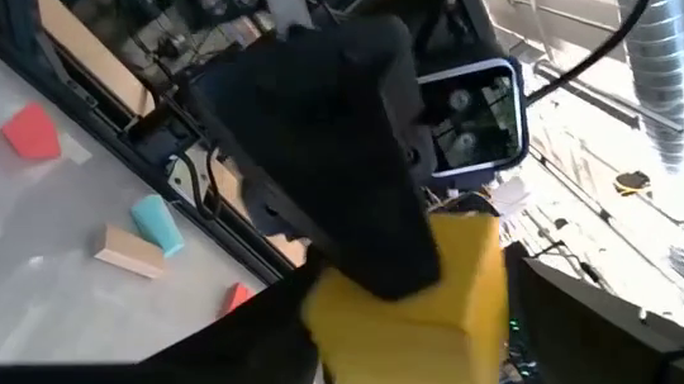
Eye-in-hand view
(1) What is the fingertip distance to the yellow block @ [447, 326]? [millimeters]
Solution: 41 mm.
